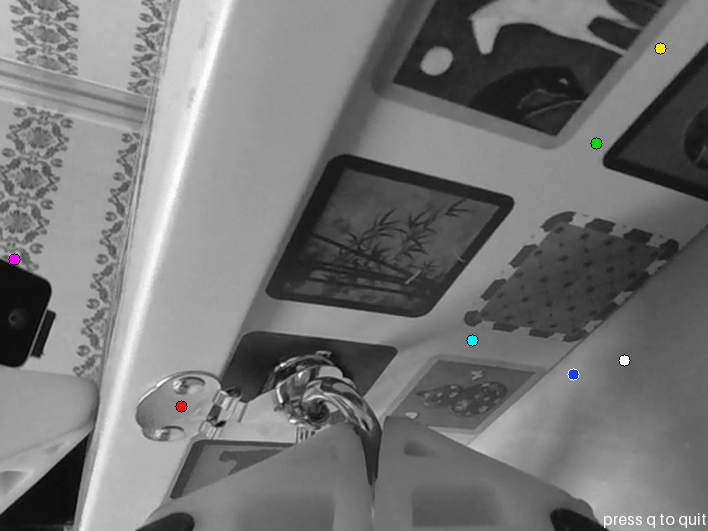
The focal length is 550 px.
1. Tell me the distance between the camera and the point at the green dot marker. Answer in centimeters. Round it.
8 centimeters
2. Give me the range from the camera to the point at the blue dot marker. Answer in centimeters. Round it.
12 centimeters
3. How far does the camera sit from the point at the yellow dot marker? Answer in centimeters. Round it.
7 centimeters
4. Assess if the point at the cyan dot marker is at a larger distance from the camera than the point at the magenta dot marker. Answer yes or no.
no
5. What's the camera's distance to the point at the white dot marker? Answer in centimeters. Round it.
11 centimeters
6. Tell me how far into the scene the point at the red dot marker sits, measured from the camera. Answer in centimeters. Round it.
10 centimeters
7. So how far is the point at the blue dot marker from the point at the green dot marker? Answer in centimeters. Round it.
6 centimeters
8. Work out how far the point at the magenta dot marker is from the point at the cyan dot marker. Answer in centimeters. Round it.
73 centimeters
